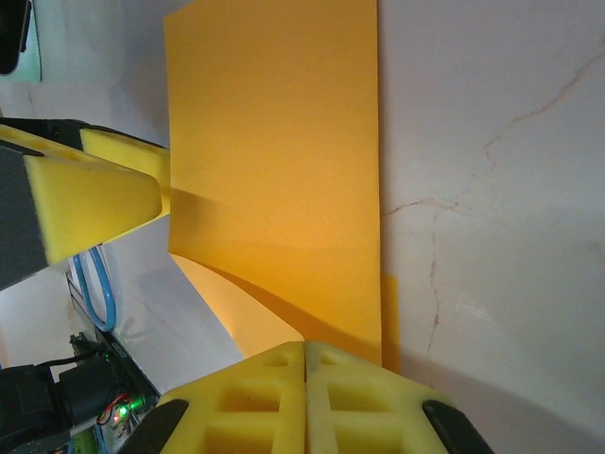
Operator: In 3D, how far are the fingertips from the paper seen at (274, 78)? Tell me briefly.
Robot: My estimate: 3.8 in.
